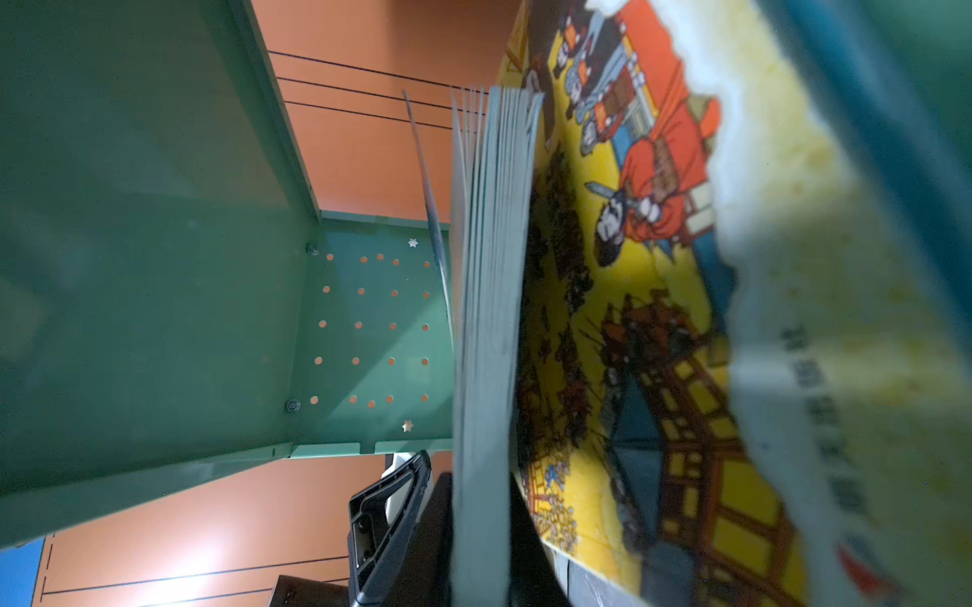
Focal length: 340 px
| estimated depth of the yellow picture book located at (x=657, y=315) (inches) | 3 |
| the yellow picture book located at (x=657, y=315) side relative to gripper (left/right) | right |
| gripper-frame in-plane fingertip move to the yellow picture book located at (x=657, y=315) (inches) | right by 2 / up by 2 |
